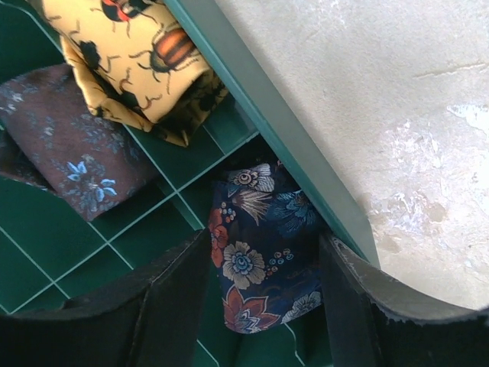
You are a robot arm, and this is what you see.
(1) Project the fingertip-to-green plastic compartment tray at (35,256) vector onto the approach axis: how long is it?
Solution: approx. 2.4 cm
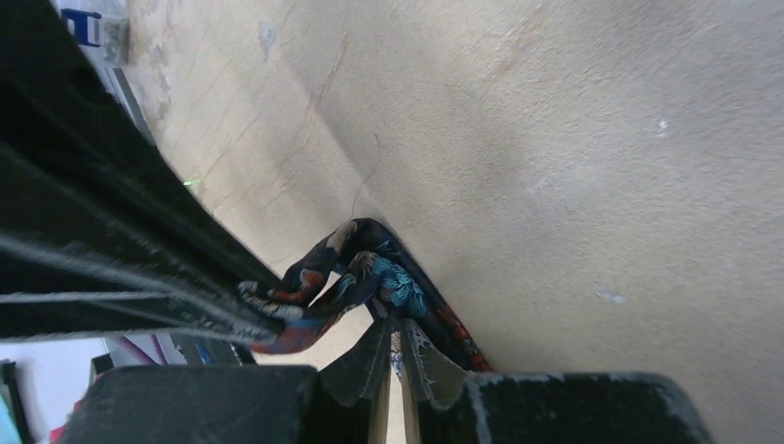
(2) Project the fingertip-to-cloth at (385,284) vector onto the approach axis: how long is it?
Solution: approx. 1.3 cm
